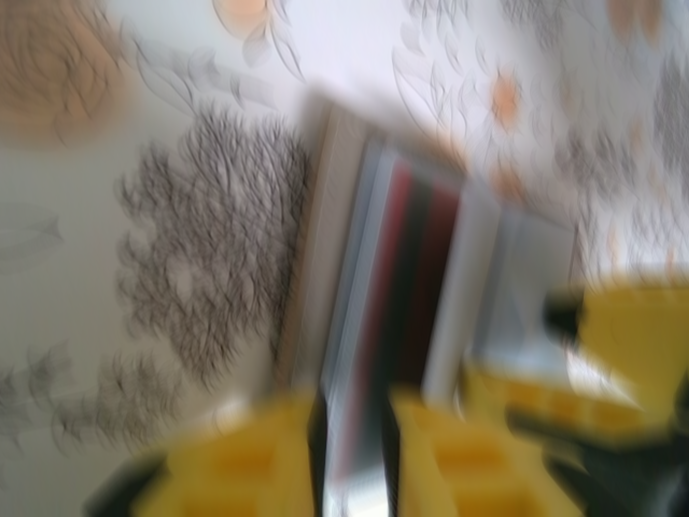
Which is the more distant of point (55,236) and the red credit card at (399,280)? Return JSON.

{"result": "red credit card at (399,280)"}

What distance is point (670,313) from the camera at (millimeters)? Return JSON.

{"result_mm": 154}

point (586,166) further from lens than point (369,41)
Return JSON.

{"result": true}

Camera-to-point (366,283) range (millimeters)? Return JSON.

{"result_mm": 108}

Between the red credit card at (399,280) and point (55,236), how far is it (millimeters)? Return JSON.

{"result_mm": 79}

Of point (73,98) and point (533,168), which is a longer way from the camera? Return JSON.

{"result": "point (533,168)"}

